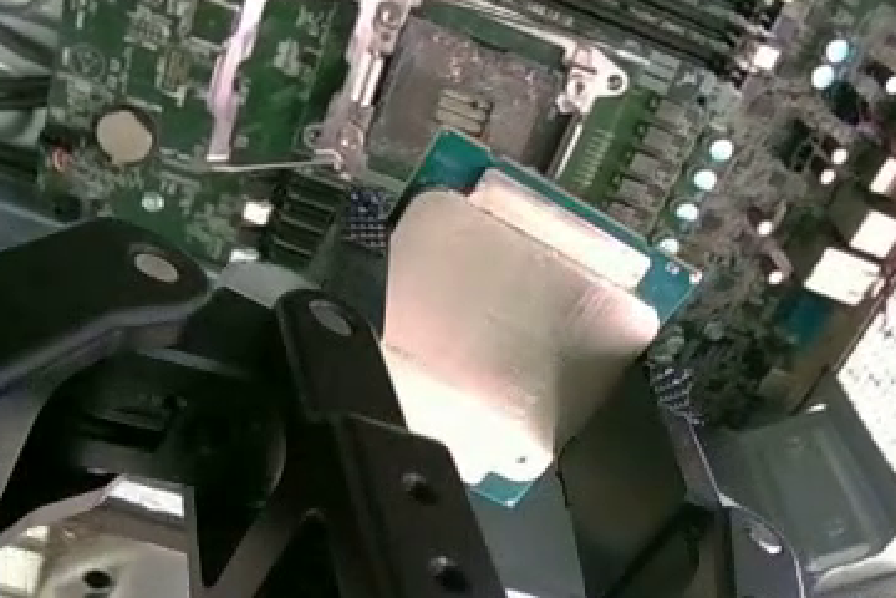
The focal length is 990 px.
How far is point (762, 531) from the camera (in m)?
0.121
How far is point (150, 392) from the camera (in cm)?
10.1
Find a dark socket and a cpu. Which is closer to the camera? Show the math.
Dark socket: at (464, 95), depth ≈ 35.1 cm
Cpu: at (501, 345), depth ≈ 14.8 cm
Comparison: 14.8 < 35.1
Answer: cpu
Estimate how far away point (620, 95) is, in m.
0.351
